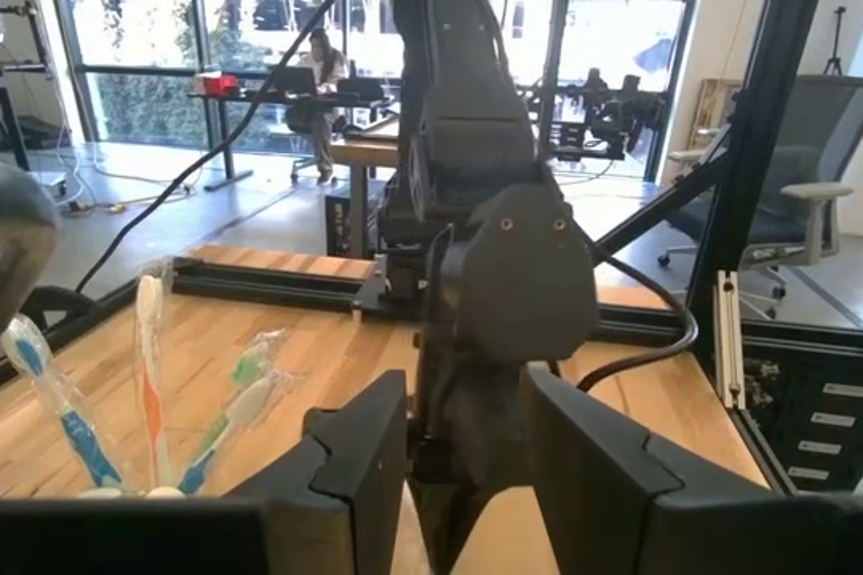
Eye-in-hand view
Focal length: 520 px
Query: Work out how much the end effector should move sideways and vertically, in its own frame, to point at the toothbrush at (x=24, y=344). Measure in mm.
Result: Left: 197 millimeters / down: 50 millimeters
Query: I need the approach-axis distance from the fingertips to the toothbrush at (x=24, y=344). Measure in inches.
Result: Roughly 4.8 inches
